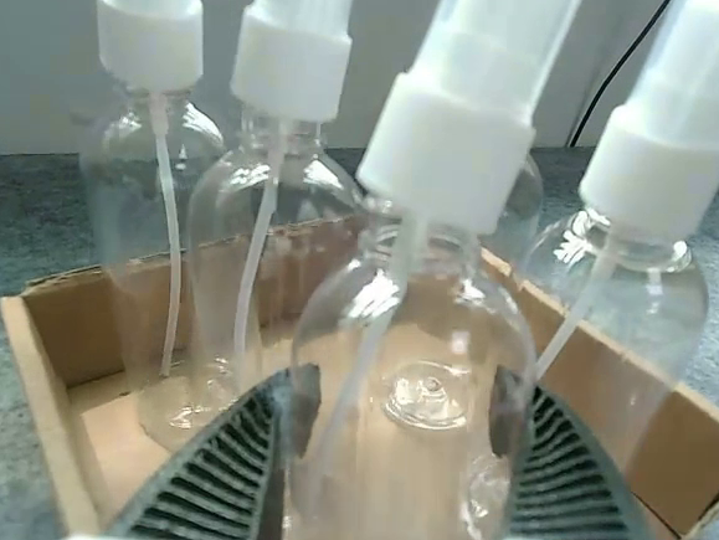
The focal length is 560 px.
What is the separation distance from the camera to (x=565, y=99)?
0.443 m

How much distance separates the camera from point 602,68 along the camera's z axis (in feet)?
1.433

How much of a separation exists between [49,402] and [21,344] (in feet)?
0.078

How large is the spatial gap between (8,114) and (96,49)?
64mm

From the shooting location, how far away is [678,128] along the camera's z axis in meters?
0.093

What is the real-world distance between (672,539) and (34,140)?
14.65 inches

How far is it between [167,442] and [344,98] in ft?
0.909

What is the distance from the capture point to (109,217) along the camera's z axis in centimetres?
13.6

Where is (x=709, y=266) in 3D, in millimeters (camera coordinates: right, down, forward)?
(199, -2, 312)

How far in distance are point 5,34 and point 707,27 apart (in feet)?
1.114

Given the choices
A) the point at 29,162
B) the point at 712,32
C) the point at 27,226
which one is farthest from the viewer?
the point at 29,162

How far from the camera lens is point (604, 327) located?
11.5cm

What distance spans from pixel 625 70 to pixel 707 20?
1.340ft

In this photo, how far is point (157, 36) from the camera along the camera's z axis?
0.114 meters

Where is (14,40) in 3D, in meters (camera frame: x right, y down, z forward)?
(-0.186, -0.124, 0.309)

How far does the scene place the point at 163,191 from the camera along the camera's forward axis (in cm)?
13.2

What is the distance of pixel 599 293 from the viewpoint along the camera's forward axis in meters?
0.113

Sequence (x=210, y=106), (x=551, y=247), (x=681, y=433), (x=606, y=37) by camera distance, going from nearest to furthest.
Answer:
(x=551, y=247), (x=681, y=433), (x=210, y=106), (x=606, y=37)

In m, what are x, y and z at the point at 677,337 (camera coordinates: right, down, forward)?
(0.065, 0.014, 0.111)

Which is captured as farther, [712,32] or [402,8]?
[402,8]

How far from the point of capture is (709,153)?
0.093 metres

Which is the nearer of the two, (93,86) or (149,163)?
(149,163)

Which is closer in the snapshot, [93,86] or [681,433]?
[681,433]
